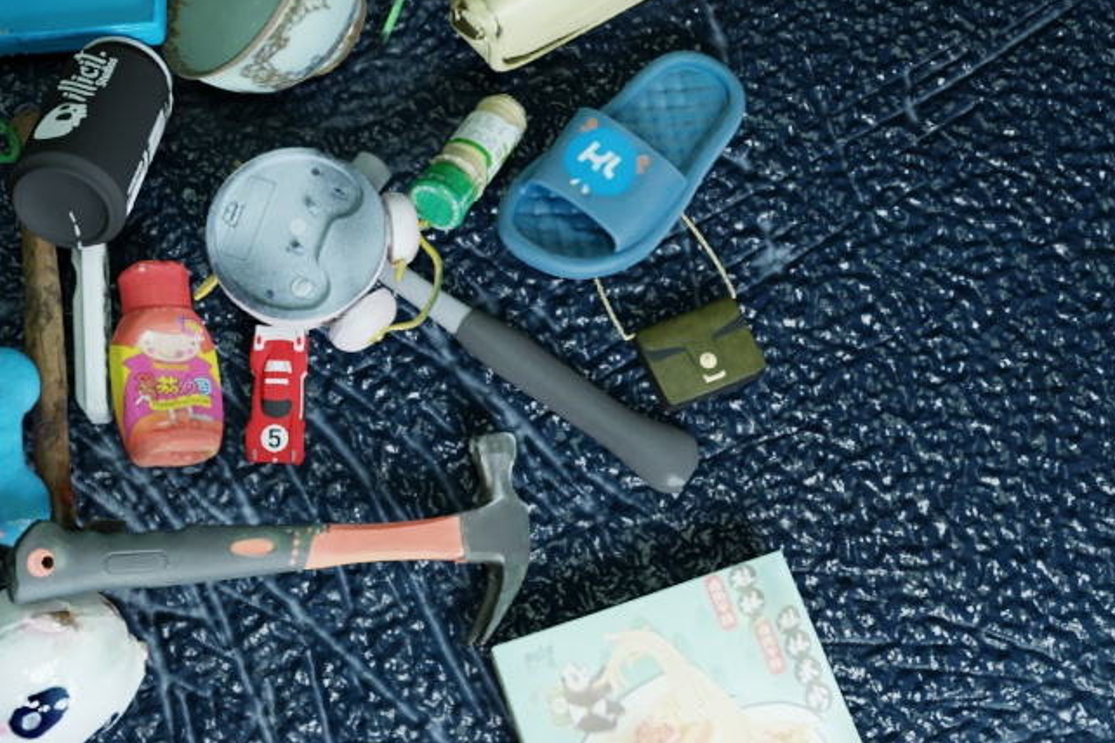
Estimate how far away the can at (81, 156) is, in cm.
106.9
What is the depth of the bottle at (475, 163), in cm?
108.8
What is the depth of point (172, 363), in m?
1.034
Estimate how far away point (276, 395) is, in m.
1.052
